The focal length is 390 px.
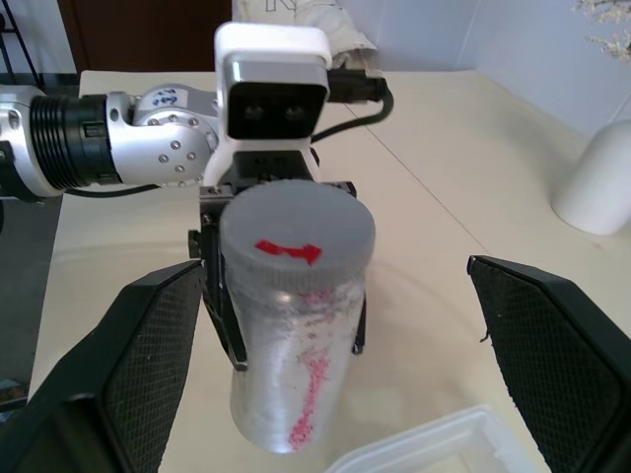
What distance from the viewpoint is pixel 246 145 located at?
0.18 metres

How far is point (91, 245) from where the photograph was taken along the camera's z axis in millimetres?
360

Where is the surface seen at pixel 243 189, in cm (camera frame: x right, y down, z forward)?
(-2.8, -1.8, 17.1)

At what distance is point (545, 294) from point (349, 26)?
119.3cm

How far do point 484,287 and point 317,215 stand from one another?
4.7cm

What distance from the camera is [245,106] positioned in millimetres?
152

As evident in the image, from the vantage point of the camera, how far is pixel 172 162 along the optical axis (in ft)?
0.75

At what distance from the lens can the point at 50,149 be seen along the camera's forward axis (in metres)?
0.21

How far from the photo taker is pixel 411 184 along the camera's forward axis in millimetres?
497

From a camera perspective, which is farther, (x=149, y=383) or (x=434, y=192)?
(x=434, y=192)

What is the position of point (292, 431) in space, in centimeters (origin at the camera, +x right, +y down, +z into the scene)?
(-0.6, 7.1, 13.8)

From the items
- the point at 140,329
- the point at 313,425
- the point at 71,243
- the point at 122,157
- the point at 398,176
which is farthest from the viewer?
the point at 398,176

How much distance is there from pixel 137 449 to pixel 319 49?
13.9 centimetres

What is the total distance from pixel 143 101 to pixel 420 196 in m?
0.34

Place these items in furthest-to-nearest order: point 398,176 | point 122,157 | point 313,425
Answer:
point 398,176 > point 122,157 > point 313,425

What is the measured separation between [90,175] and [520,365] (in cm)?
23.5

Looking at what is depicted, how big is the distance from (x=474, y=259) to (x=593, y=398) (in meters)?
0.05

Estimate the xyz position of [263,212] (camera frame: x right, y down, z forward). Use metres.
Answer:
(-0.012, -0.005, 0.109)

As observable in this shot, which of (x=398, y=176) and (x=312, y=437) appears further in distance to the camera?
(x=398, y=176)

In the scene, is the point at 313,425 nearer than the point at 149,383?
No

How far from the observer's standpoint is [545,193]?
51.9cm

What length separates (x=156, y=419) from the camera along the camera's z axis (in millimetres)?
70

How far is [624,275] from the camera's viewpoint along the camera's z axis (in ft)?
1.34
